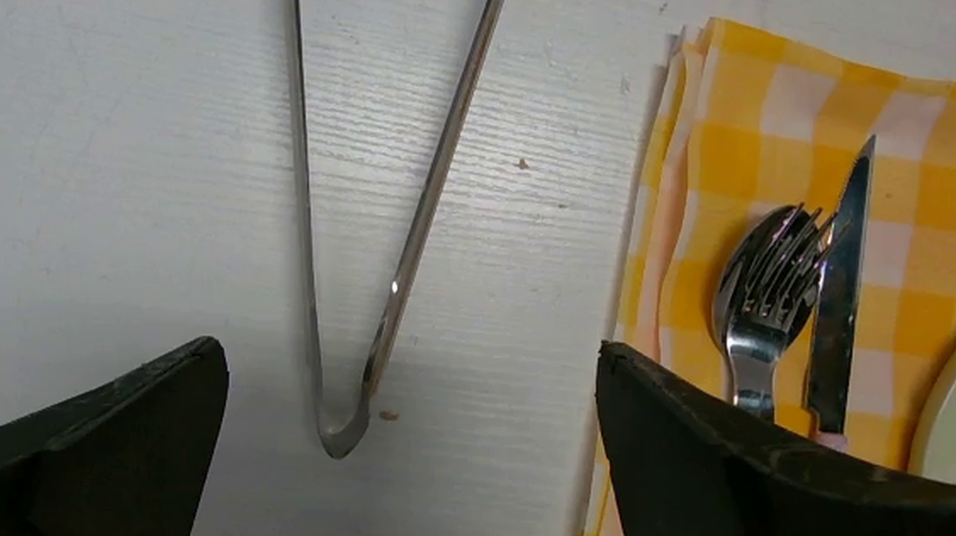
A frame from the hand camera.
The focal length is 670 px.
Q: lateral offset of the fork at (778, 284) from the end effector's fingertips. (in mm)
Right by 132 millimetres.

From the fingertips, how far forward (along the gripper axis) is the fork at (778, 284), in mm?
~72 millimetres.

